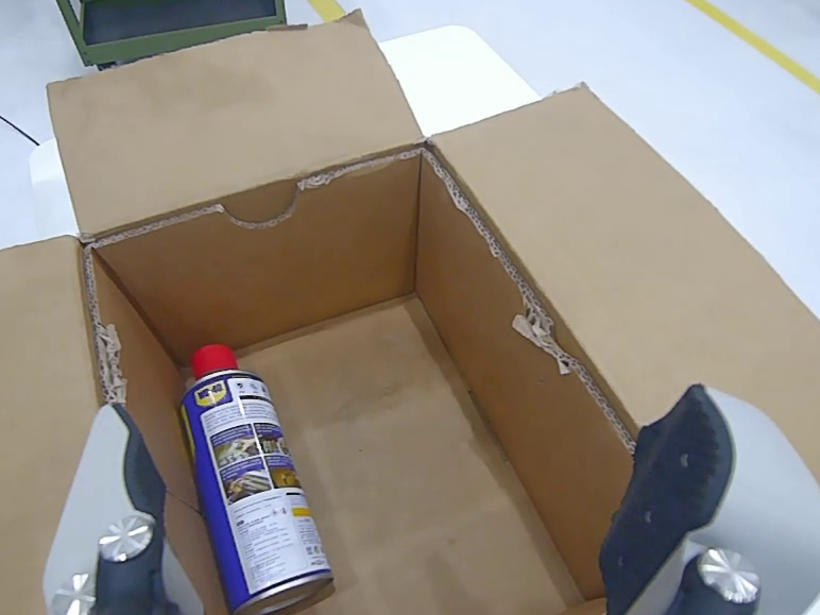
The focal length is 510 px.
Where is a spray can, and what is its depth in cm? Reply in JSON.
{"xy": [262, 531], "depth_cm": 30.7}
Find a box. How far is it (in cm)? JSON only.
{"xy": [461, 318], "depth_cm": 38.4}
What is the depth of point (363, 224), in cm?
37.5
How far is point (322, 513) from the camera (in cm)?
37.6
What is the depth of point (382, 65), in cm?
35.6
